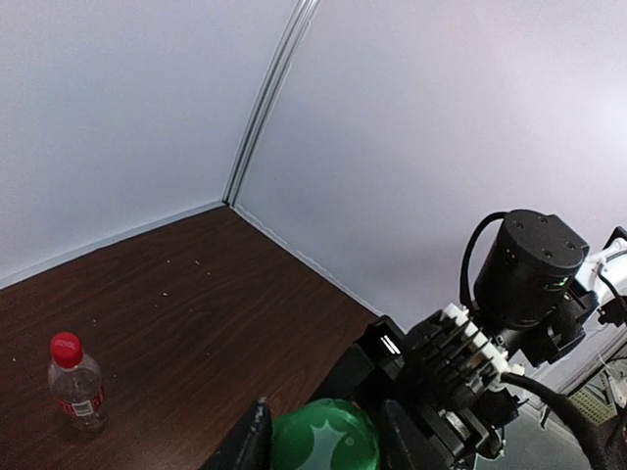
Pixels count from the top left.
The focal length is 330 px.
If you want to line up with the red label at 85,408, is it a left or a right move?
I'd say left.
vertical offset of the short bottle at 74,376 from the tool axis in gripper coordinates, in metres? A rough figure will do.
It's 0.12 metres down.
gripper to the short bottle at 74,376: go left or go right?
Left.
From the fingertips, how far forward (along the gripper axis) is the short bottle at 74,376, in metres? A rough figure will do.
Approx. 0.10 metres.
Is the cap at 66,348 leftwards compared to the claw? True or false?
true
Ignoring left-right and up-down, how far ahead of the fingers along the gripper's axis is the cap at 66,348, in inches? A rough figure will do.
Close to 4 inches.
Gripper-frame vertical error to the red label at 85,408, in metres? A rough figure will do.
It's 0.17 metres down.
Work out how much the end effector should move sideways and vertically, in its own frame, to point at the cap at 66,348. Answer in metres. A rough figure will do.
Shift 0.23 metres left and 0.09 metres down.
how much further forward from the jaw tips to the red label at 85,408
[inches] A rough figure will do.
Approximately 4 inches.
